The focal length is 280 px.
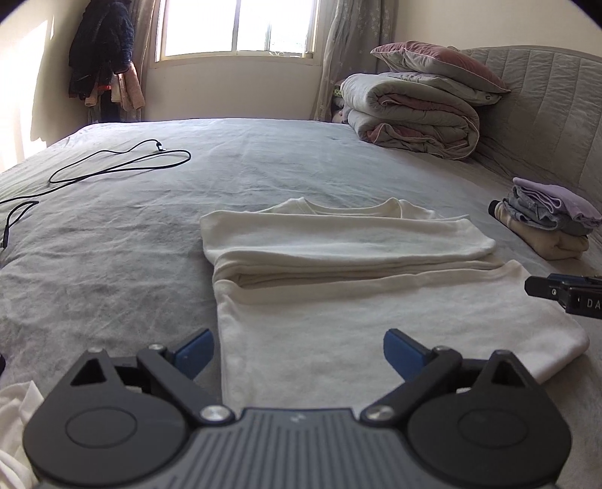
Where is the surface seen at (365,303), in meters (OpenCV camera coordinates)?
(0.055, 0.031, 0.222)

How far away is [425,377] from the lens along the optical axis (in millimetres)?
74

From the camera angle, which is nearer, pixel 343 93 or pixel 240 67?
pixel 343 93

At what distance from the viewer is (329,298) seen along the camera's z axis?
22.5cm

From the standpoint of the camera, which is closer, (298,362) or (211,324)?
(298,362)

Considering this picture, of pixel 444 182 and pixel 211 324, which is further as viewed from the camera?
pixel 444 182

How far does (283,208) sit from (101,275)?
218 mm

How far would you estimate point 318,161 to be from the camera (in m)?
0.598

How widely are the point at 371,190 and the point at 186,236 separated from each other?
323 mm

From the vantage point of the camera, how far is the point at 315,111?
6.888ft

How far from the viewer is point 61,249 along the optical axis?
0.786 feet

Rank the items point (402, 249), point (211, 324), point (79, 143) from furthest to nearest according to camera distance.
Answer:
1. point (79, 143)
2. point (402, 249)
3. point (211, 324)

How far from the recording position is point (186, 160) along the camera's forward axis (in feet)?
1.773

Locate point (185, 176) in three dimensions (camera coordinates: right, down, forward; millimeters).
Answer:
(-196, -155, 453)

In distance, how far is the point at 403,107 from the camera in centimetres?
82.3

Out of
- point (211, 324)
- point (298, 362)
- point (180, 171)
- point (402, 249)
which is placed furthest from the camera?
point (180, 171)

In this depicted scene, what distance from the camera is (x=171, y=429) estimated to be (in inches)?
2.00

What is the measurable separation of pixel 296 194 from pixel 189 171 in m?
0.224

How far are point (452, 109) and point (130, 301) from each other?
1130 mm

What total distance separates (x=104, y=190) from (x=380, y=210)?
0.453m

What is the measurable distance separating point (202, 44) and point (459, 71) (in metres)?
2.122

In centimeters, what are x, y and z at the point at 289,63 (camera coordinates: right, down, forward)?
(-5.8, -167.1, 190.0)

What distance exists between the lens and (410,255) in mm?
259
